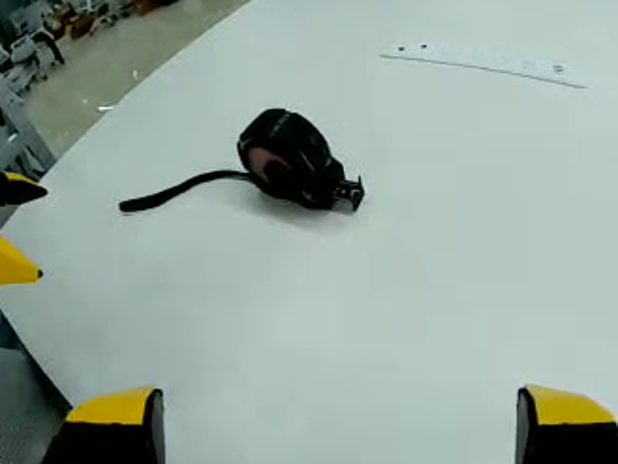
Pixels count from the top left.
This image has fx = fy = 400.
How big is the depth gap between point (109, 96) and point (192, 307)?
222.0 cm.
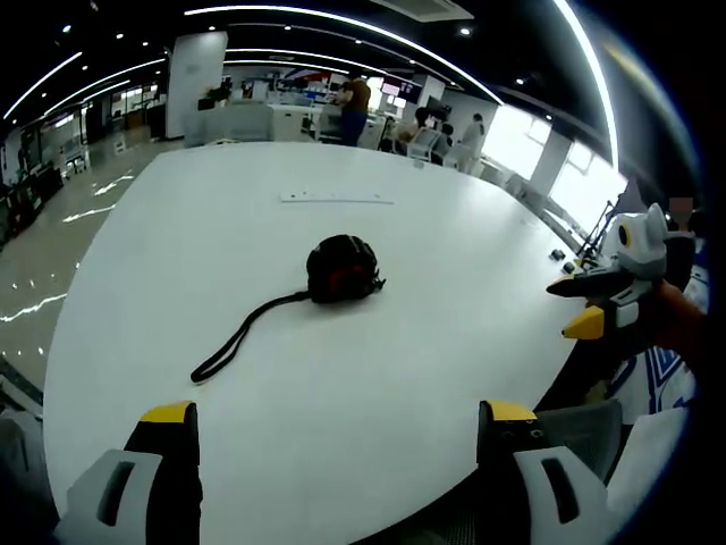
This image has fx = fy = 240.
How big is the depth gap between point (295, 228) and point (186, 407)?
35.0 cm.
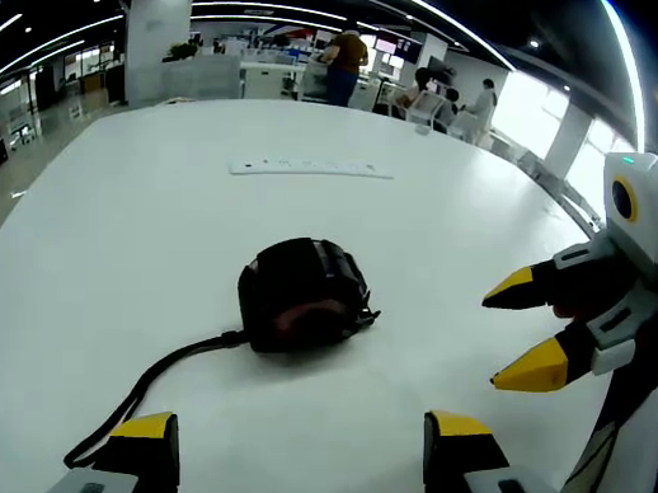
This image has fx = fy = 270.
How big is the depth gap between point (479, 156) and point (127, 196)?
77.5 cm.
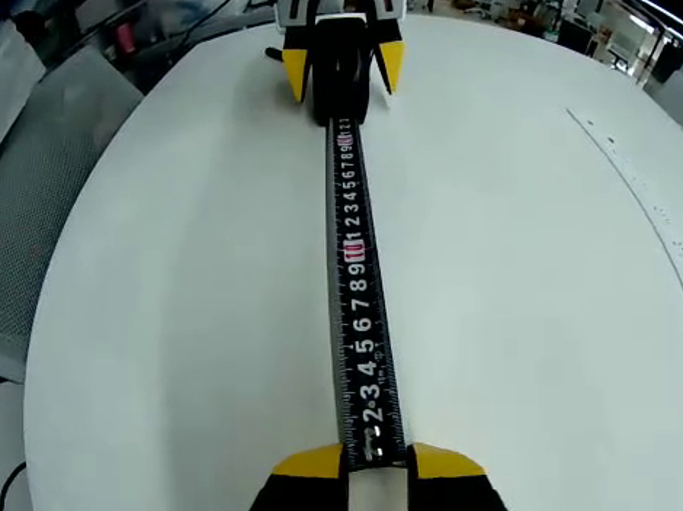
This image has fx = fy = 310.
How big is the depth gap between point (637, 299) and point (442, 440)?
2.7 cm.
